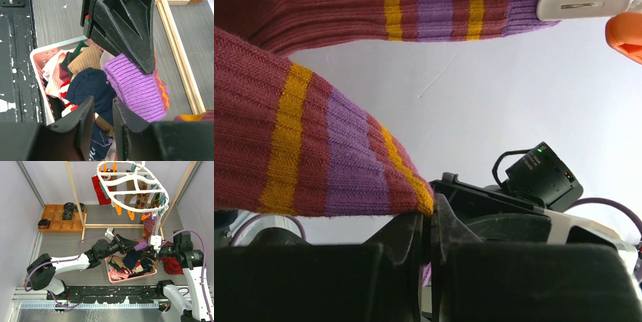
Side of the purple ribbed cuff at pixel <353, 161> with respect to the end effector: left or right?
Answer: left
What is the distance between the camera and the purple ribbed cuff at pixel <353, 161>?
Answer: approximately 124 millimeters
